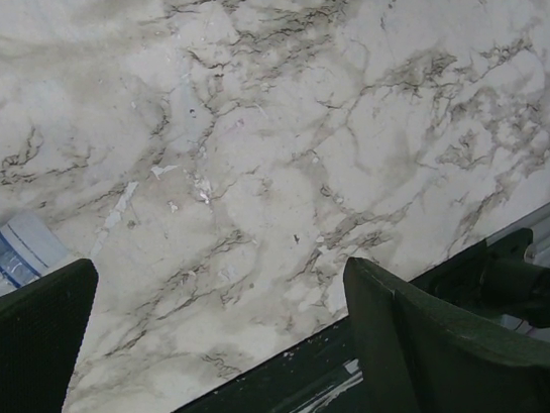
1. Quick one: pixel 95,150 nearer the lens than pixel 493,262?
yes
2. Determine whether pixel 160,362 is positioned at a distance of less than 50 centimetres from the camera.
yes
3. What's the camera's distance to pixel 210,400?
33.4 centimetres
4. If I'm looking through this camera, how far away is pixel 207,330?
32.2 centimetres
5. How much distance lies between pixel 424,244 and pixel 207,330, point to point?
25.3 centimetres
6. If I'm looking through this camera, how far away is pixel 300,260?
36.6 centimetres
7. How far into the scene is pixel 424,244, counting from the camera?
46.3 centimetres
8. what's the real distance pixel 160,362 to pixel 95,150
15.4 centimetres
